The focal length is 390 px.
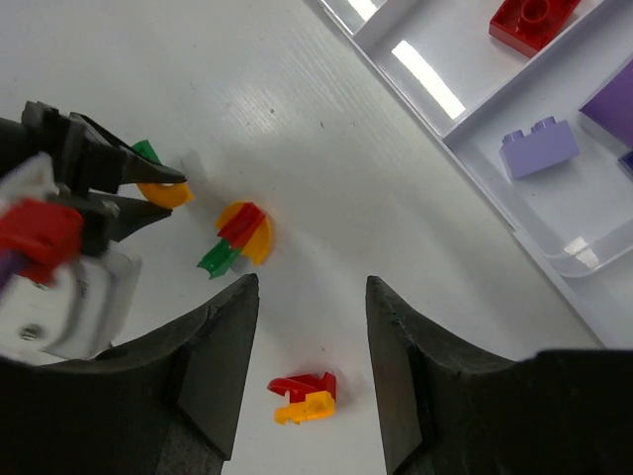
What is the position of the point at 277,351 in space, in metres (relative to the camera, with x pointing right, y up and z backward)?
(-0.038, -0.095, -0.316)

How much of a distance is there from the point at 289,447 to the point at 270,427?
0.88 inches

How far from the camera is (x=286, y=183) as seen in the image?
0.961 feet

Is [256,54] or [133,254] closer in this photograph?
[133,254]

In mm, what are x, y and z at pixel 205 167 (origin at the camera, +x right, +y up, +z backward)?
(-97, 55, -317)

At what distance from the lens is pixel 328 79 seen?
0.887 feet

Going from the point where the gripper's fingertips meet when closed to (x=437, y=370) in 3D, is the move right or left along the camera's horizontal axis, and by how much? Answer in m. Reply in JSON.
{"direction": "right", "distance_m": 0.023}

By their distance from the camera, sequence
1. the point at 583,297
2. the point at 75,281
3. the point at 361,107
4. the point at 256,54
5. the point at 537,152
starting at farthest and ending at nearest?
the point at 256,54 > the point at 361,107 > the point at 583,297 > the point at 537,152 > the point at 75,281

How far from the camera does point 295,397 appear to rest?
28.4 centimetres

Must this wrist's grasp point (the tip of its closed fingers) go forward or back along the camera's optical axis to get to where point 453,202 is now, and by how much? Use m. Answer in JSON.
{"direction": "forward", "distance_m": 0.102}

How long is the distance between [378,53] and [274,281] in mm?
181

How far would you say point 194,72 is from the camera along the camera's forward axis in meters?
0.309

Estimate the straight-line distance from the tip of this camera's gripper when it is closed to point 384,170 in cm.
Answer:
13.9

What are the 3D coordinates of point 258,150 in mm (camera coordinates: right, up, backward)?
(-50, 65, -298)

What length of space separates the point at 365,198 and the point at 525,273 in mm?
113

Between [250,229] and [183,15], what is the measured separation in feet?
0.592

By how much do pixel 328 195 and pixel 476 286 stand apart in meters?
0.118

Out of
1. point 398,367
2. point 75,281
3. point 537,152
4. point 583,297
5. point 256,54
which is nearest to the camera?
point 398,367

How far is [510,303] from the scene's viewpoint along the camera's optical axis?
247mm

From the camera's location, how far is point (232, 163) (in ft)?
1.009

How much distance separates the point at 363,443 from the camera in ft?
0.980

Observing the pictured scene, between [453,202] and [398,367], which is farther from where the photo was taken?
[453,202]

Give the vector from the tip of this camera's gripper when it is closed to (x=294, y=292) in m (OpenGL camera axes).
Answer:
(-0.018, -0.026, -0.154)

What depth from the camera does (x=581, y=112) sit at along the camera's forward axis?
203 millimetres

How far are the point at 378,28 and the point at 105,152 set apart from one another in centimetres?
16.9

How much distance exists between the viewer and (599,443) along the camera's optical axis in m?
0.029

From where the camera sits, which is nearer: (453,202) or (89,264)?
(89,264)
